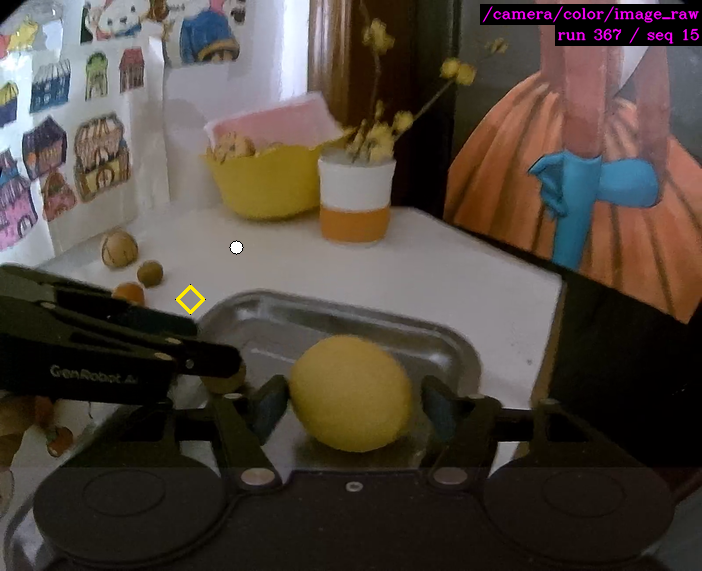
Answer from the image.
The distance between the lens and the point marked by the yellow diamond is 29 cm.
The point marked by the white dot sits 38 cm from the camera.
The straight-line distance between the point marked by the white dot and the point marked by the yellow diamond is 11 cm.
